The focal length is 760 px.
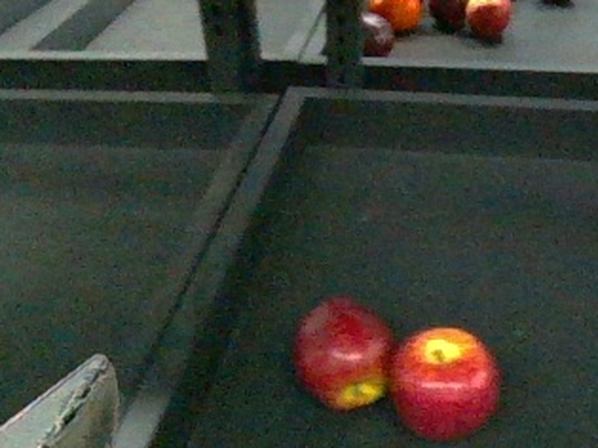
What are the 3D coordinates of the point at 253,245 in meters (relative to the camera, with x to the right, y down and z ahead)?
(-0.044, 0.022, 0.766)

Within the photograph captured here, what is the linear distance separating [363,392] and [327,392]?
29mm

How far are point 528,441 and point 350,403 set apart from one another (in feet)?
0.47

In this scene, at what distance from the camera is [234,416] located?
2.037 feet

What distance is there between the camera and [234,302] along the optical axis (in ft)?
2.31

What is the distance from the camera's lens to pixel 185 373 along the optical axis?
0.59m

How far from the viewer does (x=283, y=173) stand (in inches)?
34.74

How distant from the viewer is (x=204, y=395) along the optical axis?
2.068 ft

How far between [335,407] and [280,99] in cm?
49.7

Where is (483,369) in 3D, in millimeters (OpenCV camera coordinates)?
(144, 113, 580)

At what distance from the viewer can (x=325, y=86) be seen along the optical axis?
107.0 centimetres

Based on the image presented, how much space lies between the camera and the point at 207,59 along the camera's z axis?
3.355 feet

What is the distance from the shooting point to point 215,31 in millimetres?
988

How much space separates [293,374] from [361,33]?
1.647 ft

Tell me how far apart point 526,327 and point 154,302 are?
0.34 m

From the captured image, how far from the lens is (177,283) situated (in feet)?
2.19

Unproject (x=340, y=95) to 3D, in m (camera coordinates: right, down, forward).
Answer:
(0.054, -0.162, 0.953)
